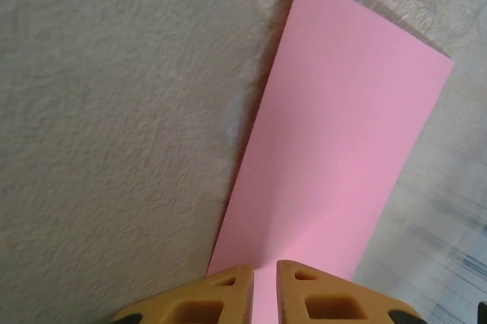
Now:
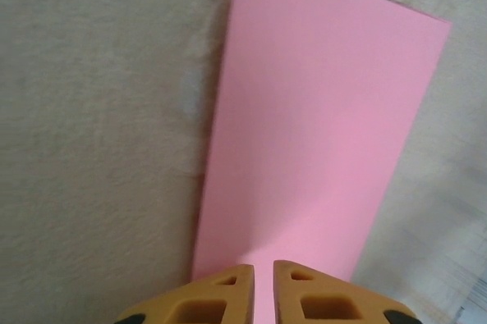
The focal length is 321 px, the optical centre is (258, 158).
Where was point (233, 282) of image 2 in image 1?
on the gripper
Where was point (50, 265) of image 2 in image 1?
[71, 295]
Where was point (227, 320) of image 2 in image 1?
on the gripper
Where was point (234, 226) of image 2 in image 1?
[250, 253]
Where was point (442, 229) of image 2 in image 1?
[416, 256]
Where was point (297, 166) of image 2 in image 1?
[312, 194]
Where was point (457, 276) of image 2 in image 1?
[420, 302]
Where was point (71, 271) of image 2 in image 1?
[90, 302]
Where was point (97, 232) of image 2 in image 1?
[124, 259]
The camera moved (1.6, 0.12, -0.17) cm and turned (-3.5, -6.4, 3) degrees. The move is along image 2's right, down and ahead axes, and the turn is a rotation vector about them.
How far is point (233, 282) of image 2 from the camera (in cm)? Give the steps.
Match in image 1: it moves with the camera, so can't triangulate
Estimated depth ≈ 8.0 cm
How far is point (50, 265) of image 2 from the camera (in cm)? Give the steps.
Match in image 1: (71, 295)
Lens distortion: small
Corrected for the turn = (71, 295) rotated by (3.5, 6.4, -3) degrees = (126, 274)
Parallax in x = 126 − 50 = 76 px
Pixels from centre = 126 − 258 = -132 px
Depth = (focal length × move right − pixels from centre × move ahead) ÷ parallax = (321 × 1.6 − (-132) × (-0.17)) ÷ 76 = (513.6 − 22.44) ÷ 76 = 491.16 ÷ 76 = 6.5 cm
